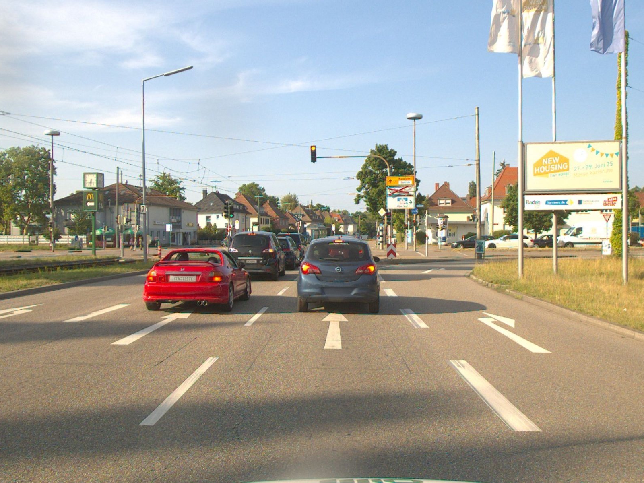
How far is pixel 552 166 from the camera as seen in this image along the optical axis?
68.6ft

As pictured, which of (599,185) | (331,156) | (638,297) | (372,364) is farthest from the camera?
(331,156)

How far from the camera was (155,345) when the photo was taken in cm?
900

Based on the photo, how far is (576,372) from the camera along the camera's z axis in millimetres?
7451

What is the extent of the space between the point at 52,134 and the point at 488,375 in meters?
67.4

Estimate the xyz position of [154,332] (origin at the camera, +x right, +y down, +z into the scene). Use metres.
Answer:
(-2.62, 1.35, 10.25)

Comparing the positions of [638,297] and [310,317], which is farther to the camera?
[638,297]

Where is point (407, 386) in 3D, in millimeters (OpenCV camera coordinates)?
(896, 1442, 6757)

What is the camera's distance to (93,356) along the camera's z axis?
8.14 meters

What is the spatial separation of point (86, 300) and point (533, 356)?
34.4 ft

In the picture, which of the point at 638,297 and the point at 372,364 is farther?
the point at 638,297

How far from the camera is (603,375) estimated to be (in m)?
7.33

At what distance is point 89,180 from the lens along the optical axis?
4390 centimetres

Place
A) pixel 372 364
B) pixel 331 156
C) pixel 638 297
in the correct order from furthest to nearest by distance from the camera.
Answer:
pixel 331 156 > pixel 638 297 > pixel 372 364

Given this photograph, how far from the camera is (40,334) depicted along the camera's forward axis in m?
9.96

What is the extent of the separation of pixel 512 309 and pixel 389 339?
5411 mm

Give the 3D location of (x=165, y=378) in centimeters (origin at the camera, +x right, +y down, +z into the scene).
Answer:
(-165, 138, 690)

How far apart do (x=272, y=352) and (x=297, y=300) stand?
22.2ft

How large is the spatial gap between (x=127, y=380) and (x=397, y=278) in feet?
58.0

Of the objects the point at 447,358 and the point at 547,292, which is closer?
the point at 447,358

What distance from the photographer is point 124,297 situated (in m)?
16.0

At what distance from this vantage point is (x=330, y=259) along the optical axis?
12.8 meters

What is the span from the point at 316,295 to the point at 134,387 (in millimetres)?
6556
